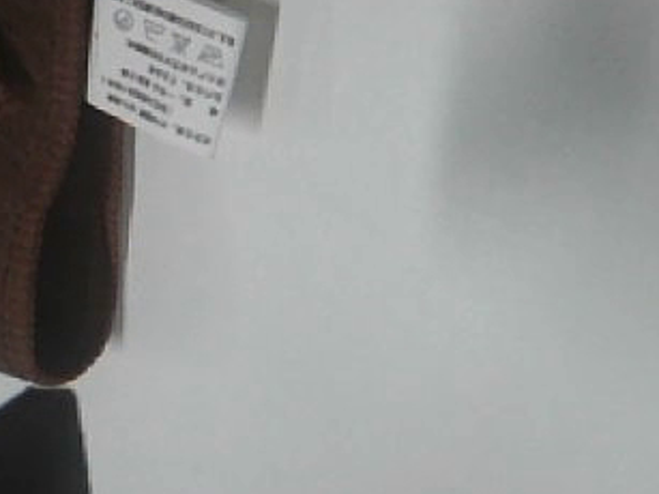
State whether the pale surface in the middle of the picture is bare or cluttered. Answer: Bare
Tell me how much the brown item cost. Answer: I can't tell what the brown item cost from the photo.
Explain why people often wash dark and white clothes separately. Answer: Dye from dark clothes can run and stain the white ones.
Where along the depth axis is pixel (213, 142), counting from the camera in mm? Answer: The depth at pixel (213, 142) is 171 millimetres.
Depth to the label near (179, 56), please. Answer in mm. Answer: The depth of the label near (179, 56) is 169 millimetres.
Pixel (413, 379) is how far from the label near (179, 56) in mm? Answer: The direct distance between the label near (179, 56) and pixel (413, 379) works out to 68 millimetres.
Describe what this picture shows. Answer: A brown, fabric-like item with a white printed care tag sits at the left edge of a mostly empty pale surface, with a dark object in the lower left corner.
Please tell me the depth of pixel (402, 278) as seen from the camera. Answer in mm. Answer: In camera coordinates, pixel (402, 278) has a depth of 182 millimetres.
